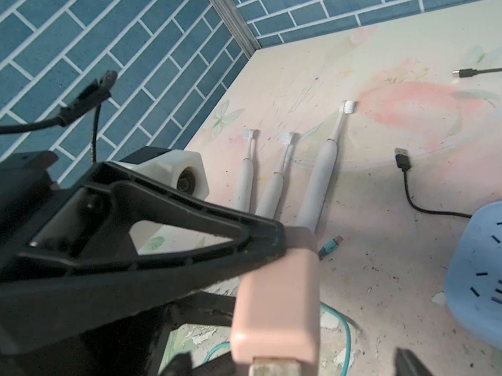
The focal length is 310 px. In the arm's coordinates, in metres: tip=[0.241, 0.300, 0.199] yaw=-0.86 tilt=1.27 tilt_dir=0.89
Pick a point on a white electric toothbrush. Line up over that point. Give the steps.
White electric toothbrush: at (324, 162)
Where the gripper would land: (287, 364)
Gap right in the picture ≈ -0.042 m, ignoring height (the point only appears right of the landing spot because of the viewpoint)
Gap up in the picture ≈ 0.271 m
Picture right, in the arm's axes = (cos(yaw), sin(yaw)) = (cos(-0.86), sin(-0.86)) = (0.652, -0.758)
Picture up, in the arm's axes = (-sin(yaw), cos(yaw)) = (0.758, 0.652)
Move = gap right × picture right + gap up × picture up = -0.042 × (0.652, -0.758) + 0.271 × (0.758, 0.652) = (0.178, 0.209) m
Goal = tip + move = (0.241, 0.300) + (0.178, 0.209) = (0.419, 0.509) m
Distance to move = √(0.178² + 0.209²) = 0.275 m
Lined up before the move (within 0.02 m)? 0.275 ≥ 0.02, so no
